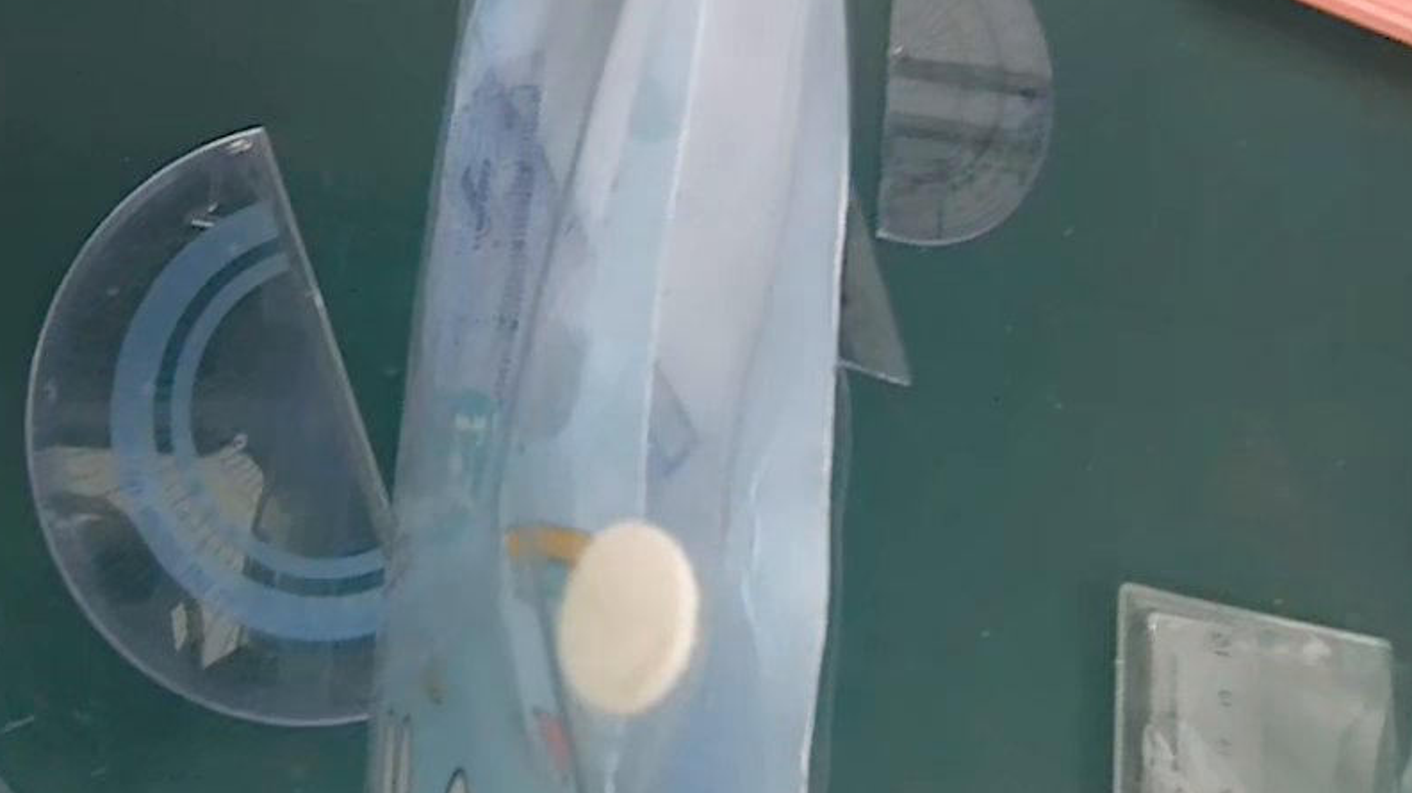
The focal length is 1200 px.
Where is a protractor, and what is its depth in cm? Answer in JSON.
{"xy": [189, 462], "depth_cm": 21.7}
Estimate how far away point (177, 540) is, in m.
0.213
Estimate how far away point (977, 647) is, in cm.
26.2
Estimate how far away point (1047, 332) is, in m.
0.288
